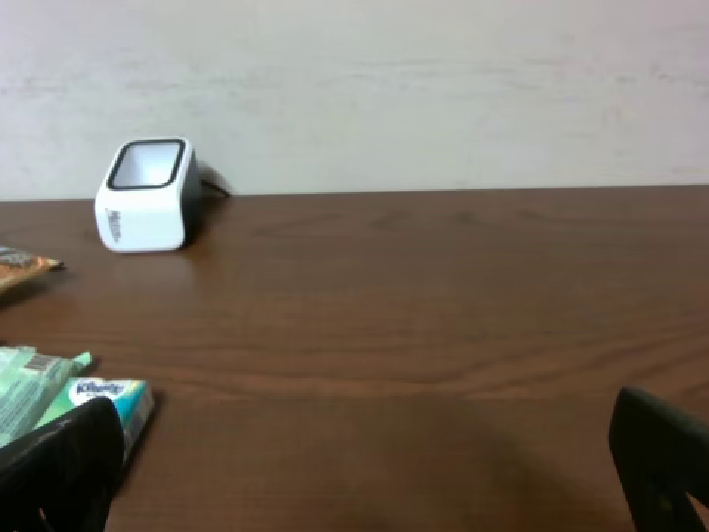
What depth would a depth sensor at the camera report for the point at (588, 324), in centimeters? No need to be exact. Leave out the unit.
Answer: 37
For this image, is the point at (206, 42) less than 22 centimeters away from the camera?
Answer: Nope.
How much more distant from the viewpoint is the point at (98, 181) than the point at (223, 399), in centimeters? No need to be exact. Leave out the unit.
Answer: 29
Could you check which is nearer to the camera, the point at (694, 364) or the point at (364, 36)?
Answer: point at (694, 364)
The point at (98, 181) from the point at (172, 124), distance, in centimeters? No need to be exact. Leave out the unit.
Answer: 13
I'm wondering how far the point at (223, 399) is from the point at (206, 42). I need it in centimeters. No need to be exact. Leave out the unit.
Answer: 39
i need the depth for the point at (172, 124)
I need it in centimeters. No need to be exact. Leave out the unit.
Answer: 57
